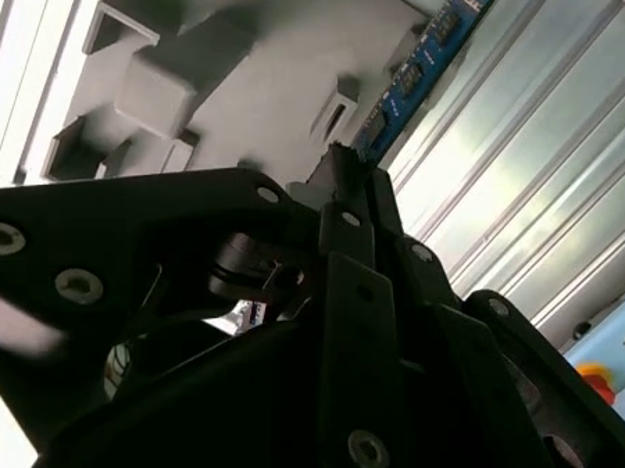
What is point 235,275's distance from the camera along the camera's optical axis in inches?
4.42

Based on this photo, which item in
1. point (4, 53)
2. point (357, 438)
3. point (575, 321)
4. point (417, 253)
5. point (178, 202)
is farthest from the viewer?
point (575, 321)

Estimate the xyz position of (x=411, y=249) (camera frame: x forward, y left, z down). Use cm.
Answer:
(13.3, -2.4, 0.4)

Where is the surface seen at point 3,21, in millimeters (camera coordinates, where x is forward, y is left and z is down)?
(350, 200, -137)

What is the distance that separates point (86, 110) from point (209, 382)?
34.2cm

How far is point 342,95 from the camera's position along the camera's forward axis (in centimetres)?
32.6

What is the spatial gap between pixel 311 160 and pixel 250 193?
265 mm

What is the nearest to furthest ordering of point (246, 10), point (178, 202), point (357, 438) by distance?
point (357, 438) → point (178, 202) → point (246, 10)

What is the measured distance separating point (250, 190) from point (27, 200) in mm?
43

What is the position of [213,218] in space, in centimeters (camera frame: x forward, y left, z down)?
(10.2, 1.8, -0.3)

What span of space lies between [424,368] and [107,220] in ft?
0.19

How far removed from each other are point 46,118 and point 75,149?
3.3 centimetres

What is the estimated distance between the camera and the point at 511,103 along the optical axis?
348mm

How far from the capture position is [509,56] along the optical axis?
13.13 inches

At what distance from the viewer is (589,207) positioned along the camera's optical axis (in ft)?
1.25

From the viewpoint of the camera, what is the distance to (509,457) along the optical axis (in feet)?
0.24

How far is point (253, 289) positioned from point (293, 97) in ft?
0.85

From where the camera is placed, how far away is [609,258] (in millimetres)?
398

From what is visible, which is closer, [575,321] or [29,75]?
[29,75]

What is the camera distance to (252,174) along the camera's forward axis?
0.12 meters

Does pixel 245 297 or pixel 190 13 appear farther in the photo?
pixel 190 13

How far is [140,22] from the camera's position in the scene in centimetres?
30.0

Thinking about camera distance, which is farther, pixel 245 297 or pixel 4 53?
pixel 4 53
